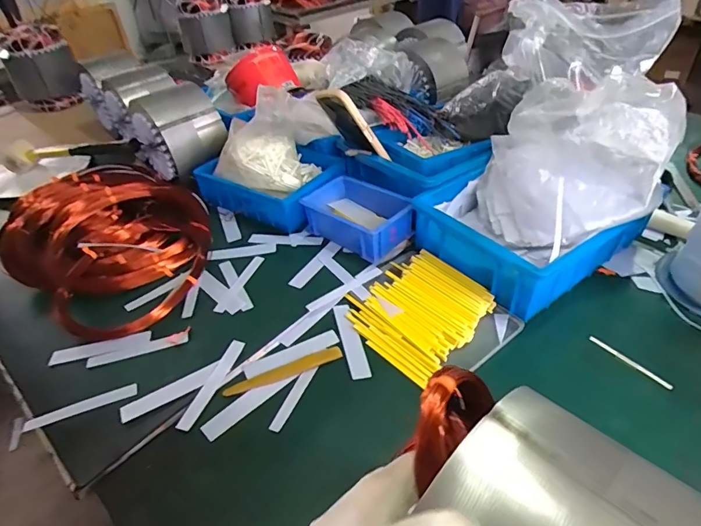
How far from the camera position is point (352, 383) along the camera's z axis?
480mm

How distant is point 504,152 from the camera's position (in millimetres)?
632

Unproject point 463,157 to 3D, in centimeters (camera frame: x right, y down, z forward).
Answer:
(16.4, -15.1, 65.7)

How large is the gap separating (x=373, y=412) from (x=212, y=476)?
0.530ft

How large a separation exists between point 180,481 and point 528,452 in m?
0.331

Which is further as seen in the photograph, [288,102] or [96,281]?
[288,102]

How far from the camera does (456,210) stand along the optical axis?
0.631 meters

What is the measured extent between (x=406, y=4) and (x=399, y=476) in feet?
6.875

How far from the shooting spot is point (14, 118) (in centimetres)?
118.1

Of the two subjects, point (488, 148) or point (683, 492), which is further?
point (488, 148)

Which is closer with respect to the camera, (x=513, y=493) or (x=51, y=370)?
(x=513, y=493)

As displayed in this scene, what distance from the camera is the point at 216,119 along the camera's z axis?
762mm

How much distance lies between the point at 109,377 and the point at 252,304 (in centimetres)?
17.7

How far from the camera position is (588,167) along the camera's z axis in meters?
0.505

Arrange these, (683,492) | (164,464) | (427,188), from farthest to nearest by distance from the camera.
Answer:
(427,188) > (164,464) > (683,492)

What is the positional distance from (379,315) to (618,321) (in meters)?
0.277

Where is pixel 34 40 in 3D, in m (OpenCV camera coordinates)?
(-0.776, -0.547, 1.122)

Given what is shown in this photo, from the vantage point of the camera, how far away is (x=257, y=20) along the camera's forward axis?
153.5 cm

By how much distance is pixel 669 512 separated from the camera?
190mm

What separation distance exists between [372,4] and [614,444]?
1.905 metres

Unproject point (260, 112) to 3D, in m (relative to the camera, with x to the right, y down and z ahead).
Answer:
(-0.135, -0.228, 0.688)

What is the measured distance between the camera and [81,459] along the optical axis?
0.430 metres

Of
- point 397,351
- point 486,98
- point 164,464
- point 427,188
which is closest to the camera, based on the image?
point 164,464
